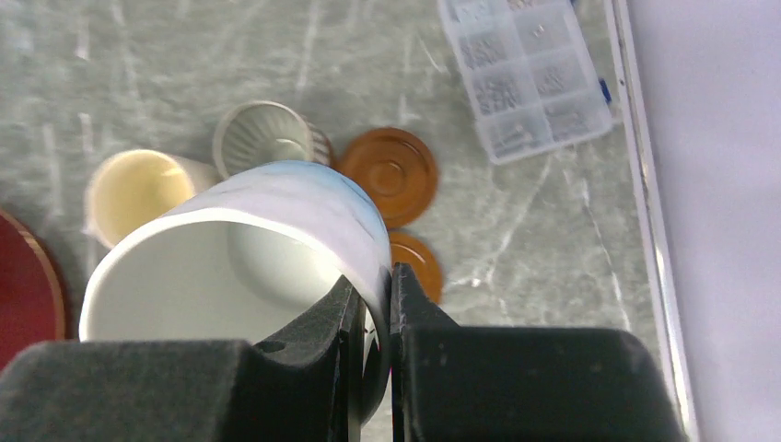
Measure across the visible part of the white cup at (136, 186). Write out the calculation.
Real size ≈ 9.2 cm
Endpoints: (86, 217), (182, 158)
Size in pixels = √((182 - 86)² + (217 - 158)²) = 113 px
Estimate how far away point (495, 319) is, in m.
0.432
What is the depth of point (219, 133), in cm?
35.0
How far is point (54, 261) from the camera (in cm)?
41.1
